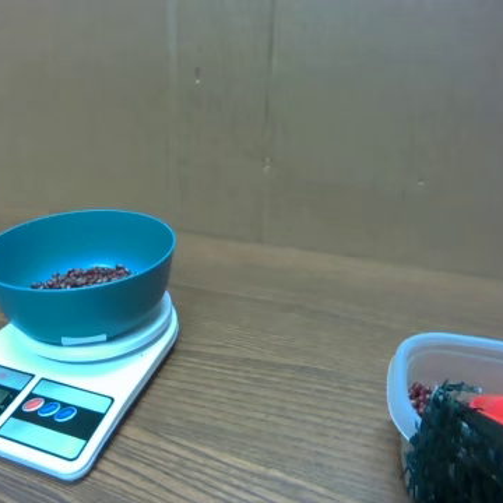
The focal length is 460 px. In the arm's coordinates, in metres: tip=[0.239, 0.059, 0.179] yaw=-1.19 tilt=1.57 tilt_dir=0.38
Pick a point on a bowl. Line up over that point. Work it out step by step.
Bowl: at (85, 238)
Spot straight below the gripper: below the image
Error right in the image ≈ -0.123 m
Error up in the image ≈ 0.363 m
Image right, in the arm's axes = (cos(yaw), sin(yaw)) = (cos(-1.19), sin(-1.19)) = (0.372, -0.928)
Image up, in the arm's axes = (-sin(yaw), cos(yaw)) = (0.928, 0.372)
Move = error right × image right + error up × image up = -0.123 × (0.372, -0.928) + 0.363 × (0.928, 0.372) = (0.291, 0.249) m
Goal = tip + move = (0.239, 0.059) + (0.291, 0.249) = (0.530, 0.308) m
Distance to move = √(0.291² + 0.249²) = 0.383 m
Lined up before moving (within 0.02 m)? 0.383 ≥ 0.02, so no
